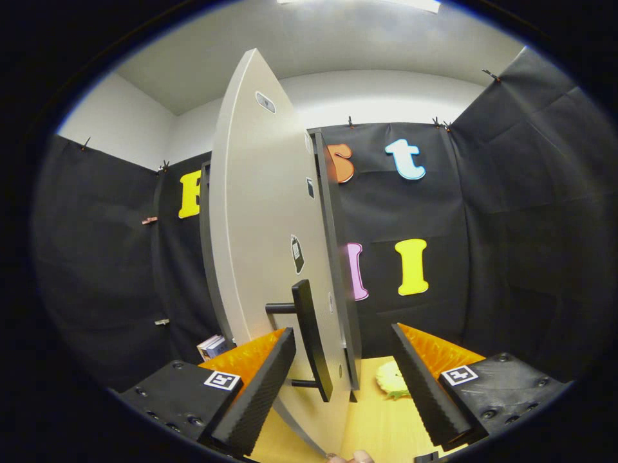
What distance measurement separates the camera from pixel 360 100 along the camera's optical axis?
101.6 cm

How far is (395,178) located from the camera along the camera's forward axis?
2.940 feet

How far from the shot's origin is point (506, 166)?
52.8 cm

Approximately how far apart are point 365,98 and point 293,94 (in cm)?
46.9

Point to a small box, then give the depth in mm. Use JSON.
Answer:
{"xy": [214, 346], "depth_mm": 629}

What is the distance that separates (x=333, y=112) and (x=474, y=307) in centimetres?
141.2

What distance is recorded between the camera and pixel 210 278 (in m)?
0.572

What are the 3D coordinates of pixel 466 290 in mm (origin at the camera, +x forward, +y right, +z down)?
(771, 749, 329)

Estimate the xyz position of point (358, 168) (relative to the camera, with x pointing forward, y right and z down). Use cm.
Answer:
(94.0, 22.7, -34.4)

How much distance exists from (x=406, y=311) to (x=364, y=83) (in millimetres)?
1598

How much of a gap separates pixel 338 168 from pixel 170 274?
3.785 feet

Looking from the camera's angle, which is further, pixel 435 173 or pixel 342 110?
pixel 342 110

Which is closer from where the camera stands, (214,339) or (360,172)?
(214,339)

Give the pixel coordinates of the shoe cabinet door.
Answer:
[264,244]

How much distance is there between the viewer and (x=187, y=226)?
1065mm

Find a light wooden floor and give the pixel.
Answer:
(373, 418)

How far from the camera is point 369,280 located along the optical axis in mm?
888

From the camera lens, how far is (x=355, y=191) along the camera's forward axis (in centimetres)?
93.5

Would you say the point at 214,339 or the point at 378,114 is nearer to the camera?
the point at 214,339

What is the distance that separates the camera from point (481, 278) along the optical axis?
0.703 m
